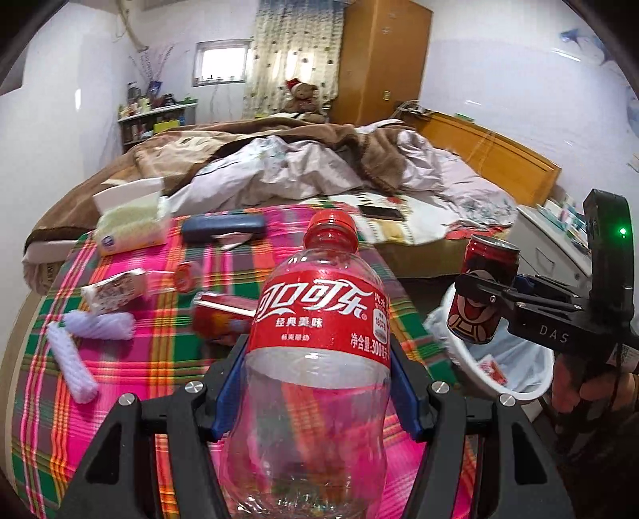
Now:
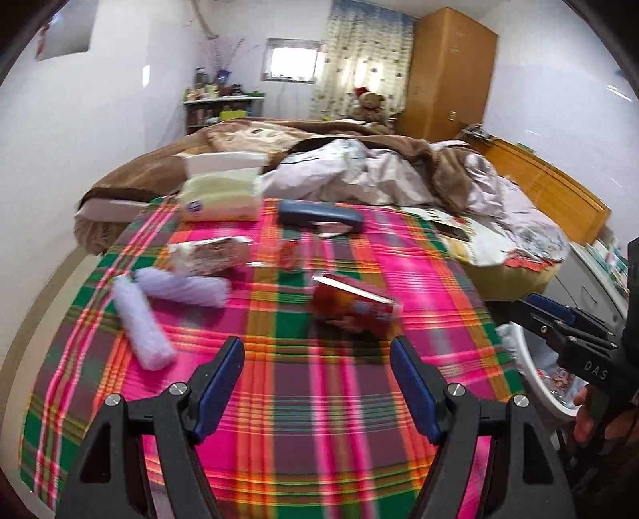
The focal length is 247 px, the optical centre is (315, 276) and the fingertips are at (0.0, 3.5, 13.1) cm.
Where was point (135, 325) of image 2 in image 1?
[65, 366]
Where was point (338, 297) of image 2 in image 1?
[216, 318]
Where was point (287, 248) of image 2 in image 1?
[182, 270]
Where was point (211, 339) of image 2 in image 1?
[124, 369]
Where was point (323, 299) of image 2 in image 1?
[203, 322]
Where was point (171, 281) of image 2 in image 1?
[87, 322]
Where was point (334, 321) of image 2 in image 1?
[217, 341]
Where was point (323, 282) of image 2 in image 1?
[202, 304]
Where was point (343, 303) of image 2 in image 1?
[220, 324]
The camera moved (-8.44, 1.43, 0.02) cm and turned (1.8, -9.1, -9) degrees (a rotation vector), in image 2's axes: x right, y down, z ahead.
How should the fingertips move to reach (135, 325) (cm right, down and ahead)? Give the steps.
Match in image 1: (65, 366)
Lens distortion: too large to triangulate
Depth by eye ≈ 17.8 cm
Right of the camera ≈ -16.5 cm
Down from the camera ≈ 4.4 cm
From the fingertips = (right, down, depth) − fingertips = (-16.5, 4.4, 17.8) − (0.0, 3.5, 13.1) = (-16.5, 0.9, 4.7) cm
Would closing now pinch that exact spot? no
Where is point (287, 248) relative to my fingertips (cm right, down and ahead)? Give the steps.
Match in image 1: (182, 270)
Lens distortion: too large to triangulate
Depth by eye ≈ 28.5 cm
Right of the camera = (x − centre x) × depth / focal length = (287 − 315) × 28.5 / 247 = -3.2 cm
Down from the camera = (y − centre y) × depth / focal length = (248 − 276) × 28.5 / 247 = -3.2 cm
From the fingertips = (right, down, depth) − fingertips = (-3.2, -3.2, 28.5) − (0.0, 3.5, 13.1) = (-3.2, -6.7, 15.4) cm
Would closing now pinch that exact spot? no
